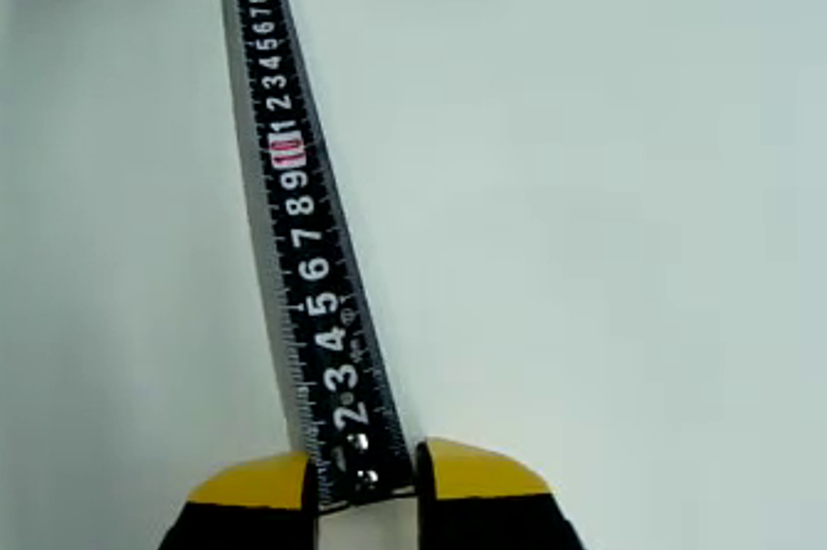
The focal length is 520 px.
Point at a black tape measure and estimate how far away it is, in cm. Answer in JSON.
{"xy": [319, 314], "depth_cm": 13.5}
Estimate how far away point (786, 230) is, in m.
0.160
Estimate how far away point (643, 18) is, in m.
0.214
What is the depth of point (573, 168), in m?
0.172
